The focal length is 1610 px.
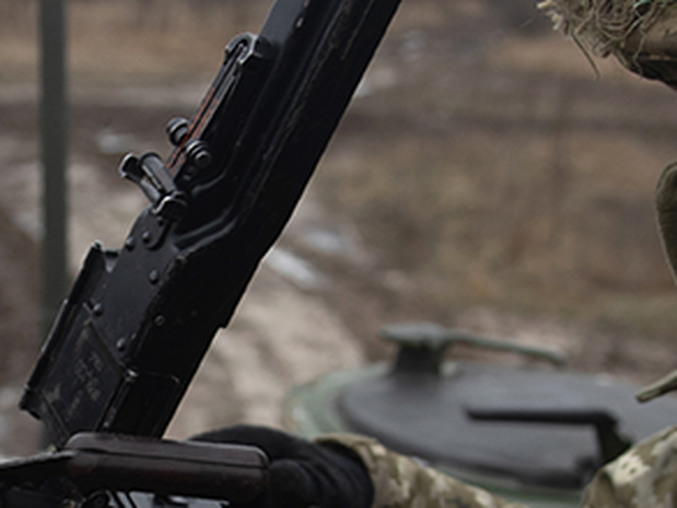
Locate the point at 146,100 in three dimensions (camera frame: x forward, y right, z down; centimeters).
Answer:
(2141, -258, -205)

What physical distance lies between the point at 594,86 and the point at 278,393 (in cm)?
1817

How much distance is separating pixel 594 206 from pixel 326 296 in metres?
5.01

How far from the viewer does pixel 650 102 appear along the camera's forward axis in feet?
87.8

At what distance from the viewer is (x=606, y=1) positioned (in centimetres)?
232

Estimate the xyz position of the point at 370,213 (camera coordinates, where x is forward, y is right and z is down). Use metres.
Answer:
(17.05, 0.28, -0.41)

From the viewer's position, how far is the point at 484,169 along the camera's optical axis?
19448mm

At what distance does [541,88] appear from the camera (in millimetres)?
26053

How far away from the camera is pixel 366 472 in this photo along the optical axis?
3033mm

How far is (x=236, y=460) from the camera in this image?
2.36 m

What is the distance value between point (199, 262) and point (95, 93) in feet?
64.7

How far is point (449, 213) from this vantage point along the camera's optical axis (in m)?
17.2

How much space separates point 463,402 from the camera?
4774mm

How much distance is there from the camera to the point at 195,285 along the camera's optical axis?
2446 mm

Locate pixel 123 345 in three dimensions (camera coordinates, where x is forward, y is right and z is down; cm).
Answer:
(246, -33, 14)

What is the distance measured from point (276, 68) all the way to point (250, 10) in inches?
520
